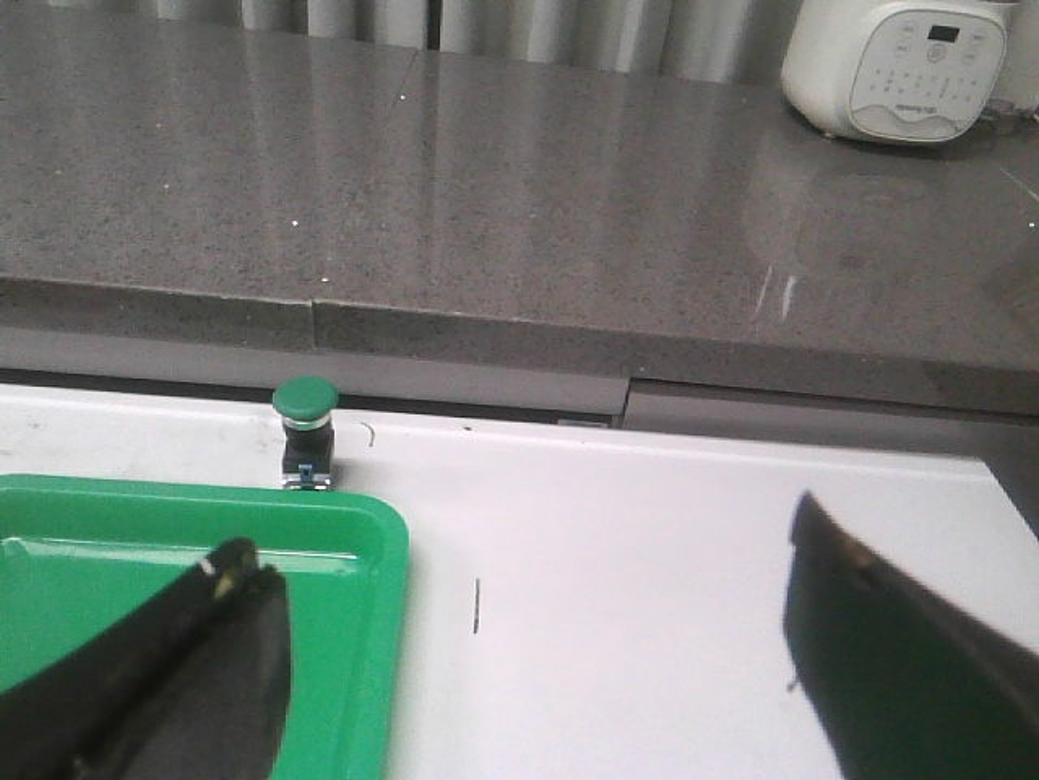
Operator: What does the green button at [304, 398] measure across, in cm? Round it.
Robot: ~4 centimetres
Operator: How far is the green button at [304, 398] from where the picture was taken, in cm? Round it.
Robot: ~48 centimetres
